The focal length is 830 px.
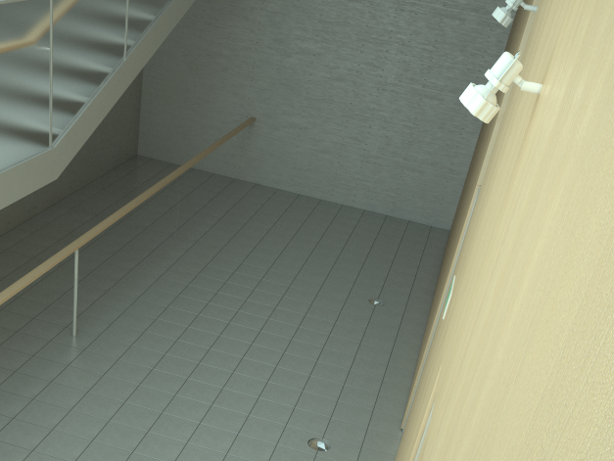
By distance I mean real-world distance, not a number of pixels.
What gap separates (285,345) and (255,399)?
1.18m

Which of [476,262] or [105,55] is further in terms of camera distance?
[105,55]

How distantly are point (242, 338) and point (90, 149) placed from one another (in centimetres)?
445

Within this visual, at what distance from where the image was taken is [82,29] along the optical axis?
23.2 ft

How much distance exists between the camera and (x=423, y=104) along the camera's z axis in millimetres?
12235

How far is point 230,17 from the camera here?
12.5m

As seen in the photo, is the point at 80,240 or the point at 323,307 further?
the point at 323,307

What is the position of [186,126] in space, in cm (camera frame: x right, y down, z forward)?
(-173, -140, 1297)

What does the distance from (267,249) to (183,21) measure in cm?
372

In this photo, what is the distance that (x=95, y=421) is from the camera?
628cm

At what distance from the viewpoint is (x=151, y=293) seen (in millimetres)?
8728

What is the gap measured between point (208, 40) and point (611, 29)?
37.5ft

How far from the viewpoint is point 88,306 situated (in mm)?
8160

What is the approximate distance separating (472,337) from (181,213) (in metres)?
9.06

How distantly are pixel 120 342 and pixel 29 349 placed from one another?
834mm

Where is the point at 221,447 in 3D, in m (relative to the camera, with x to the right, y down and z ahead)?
(-0.64, 1.59, 6.26)

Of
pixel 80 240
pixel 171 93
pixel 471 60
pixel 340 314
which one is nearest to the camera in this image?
pixel 80 240

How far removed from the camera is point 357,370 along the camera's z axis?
7940 mm

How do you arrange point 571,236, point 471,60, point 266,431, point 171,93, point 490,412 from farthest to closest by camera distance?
point 171,93
point 471,60
point 266,431
point 490,412
point 571,236

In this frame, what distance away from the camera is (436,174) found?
1242 centimetres

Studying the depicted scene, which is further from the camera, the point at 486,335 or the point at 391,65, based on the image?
the point at 391,65

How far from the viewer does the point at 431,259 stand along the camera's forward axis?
37.0 ft

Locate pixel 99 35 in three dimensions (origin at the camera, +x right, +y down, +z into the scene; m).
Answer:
(-1.66, -1.47, 7.40)
